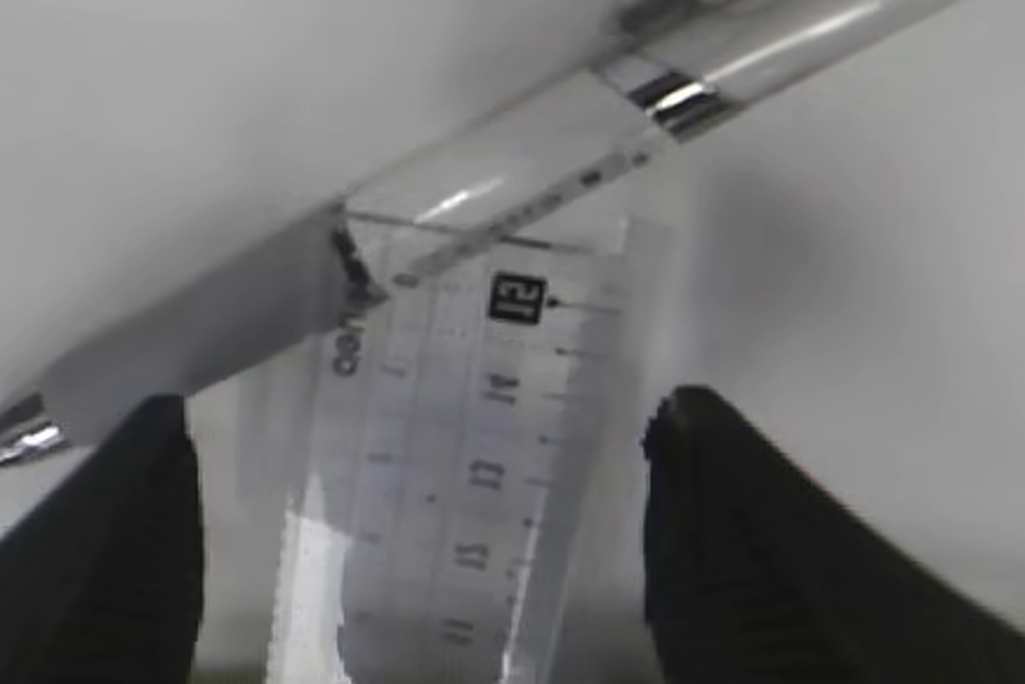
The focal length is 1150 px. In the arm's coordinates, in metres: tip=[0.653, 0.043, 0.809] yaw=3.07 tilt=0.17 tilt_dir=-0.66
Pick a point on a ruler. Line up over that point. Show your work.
Ruler: at (455, 402)
Going straight down, the gripper lands at: (414, 425)
Gap right in the image ≈ 0.005 m
Gap up in the image ≈ 0.005 m
Image right, in the arm's axes = (cos(yaw), sin(yaw)) = (cos(3.07), sin(3.07)) = (-0.997, 0.072)
Image up, in the arm's axes = (-sin(yaw), cos(yaw)) = (-0.072, -0.997)
Move = gap right * image right + gap up * image up = 0.005 * (-0.997, 0.072) + 0.005 * (-0.072, -0.997) = (-0.005, -0.005) m
Target = tip + move = (0.653, 0.043) + (-0.005, -0.005) = (0.648, 0.038) m
Distance to move = sqrt((-0.005)^2 + (-0.005)^2) = 0.007 m
Lined up before the move (within 0.02 m)? 0.007 < 0.02, so yes
